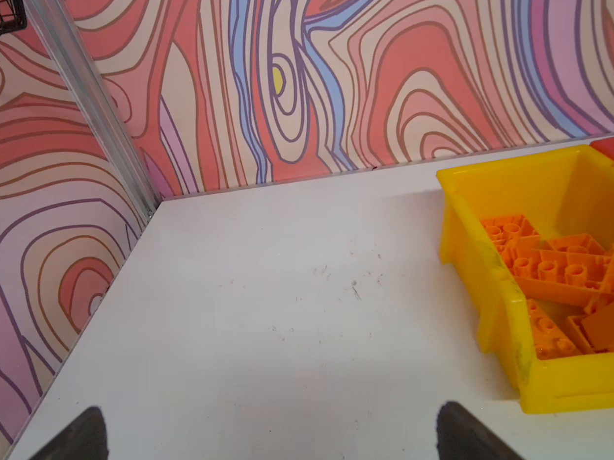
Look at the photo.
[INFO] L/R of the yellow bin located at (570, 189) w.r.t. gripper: right
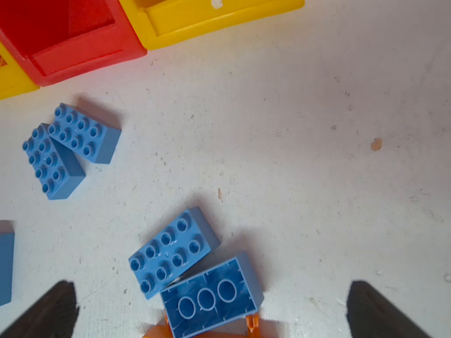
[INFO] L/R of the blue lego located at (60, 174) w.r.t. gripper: left
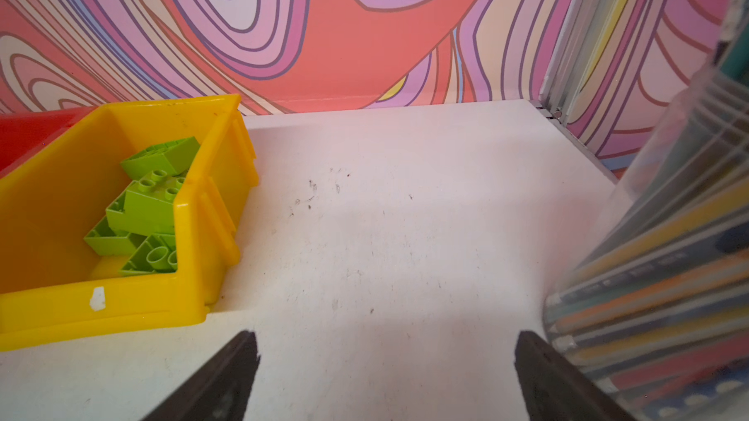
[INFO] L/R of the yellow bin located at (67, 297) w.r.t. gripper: left
